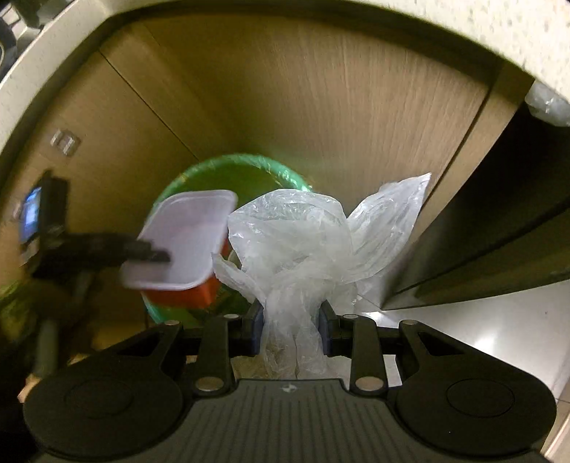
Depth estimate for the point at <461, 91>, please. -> 5.0 inches, roughly.
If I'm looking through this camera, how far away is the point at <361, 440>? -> Close to 1.5 inches.
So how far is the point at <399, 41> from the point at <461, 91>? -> It comes to 1.9 inches.
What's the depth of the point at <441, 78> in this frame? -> It's roughly 5.1 inches from the lens.
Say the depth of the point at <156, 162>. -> Looks like 16.6 inches.
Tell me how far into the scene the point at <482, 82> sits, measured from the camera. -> Its depth is about 4.2 inches.
